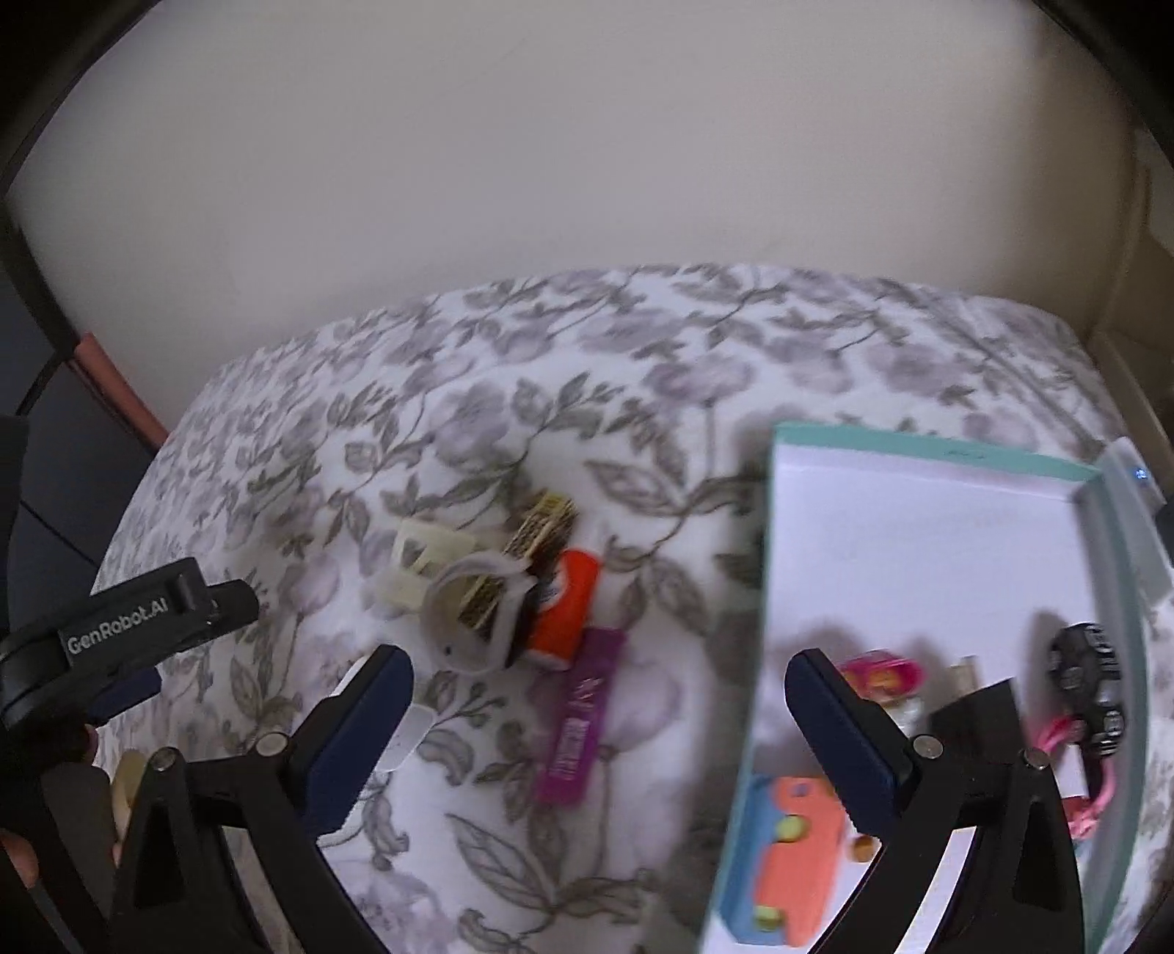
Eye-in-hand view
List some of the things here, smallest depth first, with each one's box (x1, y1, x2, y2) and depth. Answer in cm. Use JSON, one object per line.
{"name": "pink wrapped candy", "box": [839, 649, 925, 704], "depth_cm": 12.8}
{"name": "purple packet", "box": [535, 627, 627, 806], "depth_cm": 15.7}
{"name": "orange cylindrical container", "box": [525, 516, 607, 671], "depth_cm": 17.9}

